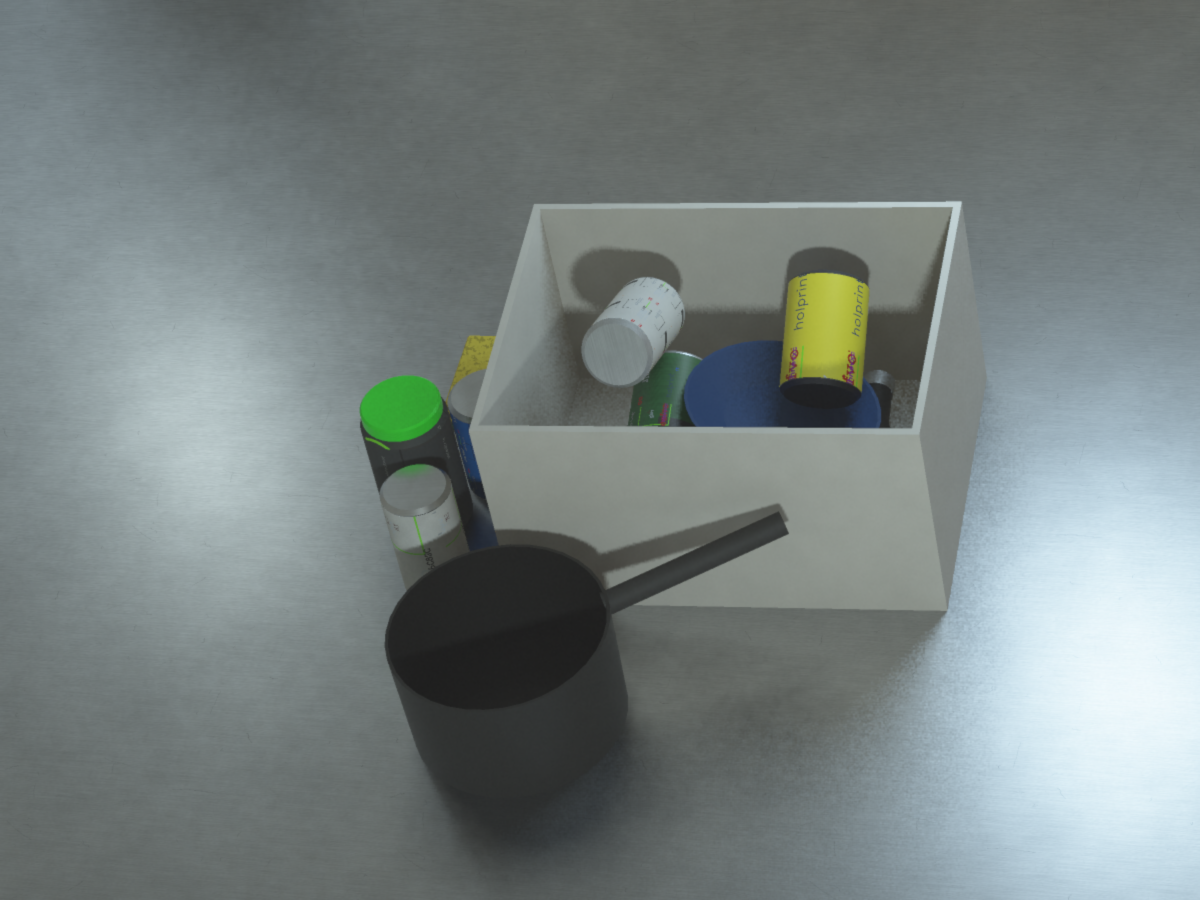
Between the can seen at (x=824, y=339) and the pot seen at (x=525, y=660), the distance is 0.39 m.
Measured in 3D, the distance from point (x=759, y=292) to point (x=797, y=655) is 0.38 m.
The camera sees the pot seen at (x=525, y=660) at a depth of 3.78 m.
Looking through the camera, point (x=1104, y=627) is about 3.69 m away.
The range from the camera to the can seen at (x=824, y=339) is 3.77 m.
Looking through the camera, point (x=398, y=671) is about 3.69 m away.
